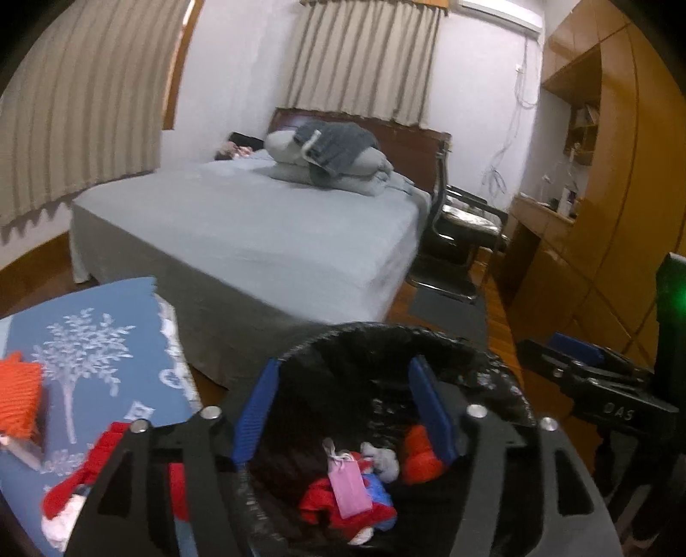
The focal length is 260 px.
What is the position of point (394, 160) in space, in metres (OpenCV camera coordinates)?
(0.450, -1.150, 2.061)

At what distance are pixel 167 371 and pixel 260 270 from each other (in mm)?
338

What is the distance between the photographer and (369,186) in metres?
1.388

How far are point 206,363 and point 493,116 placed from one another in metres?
2.631

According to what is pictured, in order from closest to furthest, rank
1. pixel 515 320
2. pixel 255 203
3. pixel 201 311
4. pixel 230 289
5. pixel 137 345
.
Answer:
pixel 137 345 → pixel 230 289 → pixel 201 311 → pixel 255 203 → pixel 515 320

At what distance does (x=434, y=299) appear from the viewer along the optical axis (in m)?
1.490

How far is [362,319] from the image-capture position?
550mm

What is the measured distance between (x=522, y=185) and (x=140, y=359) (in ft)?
8.662

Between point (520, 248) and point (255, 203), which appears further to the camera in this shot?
point (520, 248)

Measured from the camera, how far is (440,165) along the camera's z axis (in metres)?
1.303

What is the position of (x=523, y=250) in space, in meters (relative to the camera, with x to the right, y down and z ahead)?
(1.293, -0.295, 1.539)

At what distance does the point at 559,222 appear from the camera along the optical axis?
1038 millimetres

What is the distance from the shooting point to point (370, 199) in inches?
52.05

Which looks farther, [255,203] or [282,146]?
[282,146]

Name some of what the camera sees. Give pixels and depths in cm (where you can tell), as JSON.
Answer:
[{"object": "round black-lined trash bin", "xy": [492, 368], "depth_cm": 29.0}, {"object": "air conditioner", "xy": [497, 10]}, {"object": "small pink paper bag", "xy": [350, 484], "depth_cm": 26.5}]

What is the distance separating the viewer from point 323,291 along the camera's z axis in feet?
1.713

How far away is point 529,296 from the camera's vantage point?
128.1 cm

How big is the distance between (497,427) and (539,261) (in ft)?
5.412
